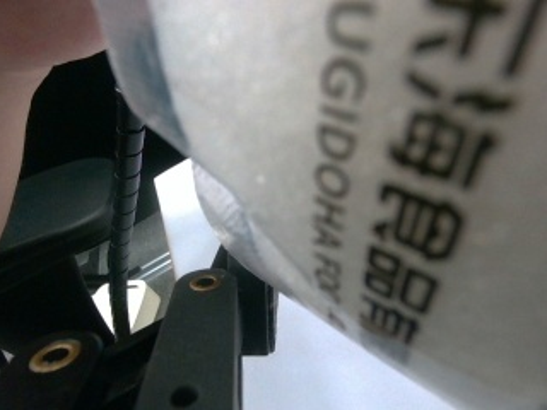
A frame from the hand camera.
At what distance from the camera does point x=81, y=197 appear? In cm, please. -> Approx. 25.4 centimetres
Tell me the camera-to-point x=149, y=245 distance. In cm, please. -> Approx. 136.6 centimetres
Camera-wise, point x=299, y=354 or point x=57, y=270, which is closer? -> Point x=299, y=354
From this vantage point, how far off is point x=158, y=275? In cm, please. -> Approx. 124.9 centimetres
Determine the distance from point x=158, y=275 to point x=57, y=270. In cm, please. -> Approx. 102.7 centimetres
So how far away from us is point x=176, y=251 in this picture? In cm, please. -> Approx. 31.5 centimetres
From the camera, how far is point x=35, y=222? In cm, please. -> Approx. 24.4 centimetres
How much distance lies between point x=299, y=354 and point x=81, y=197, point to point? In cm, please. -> Approx. 17.4 centimetres
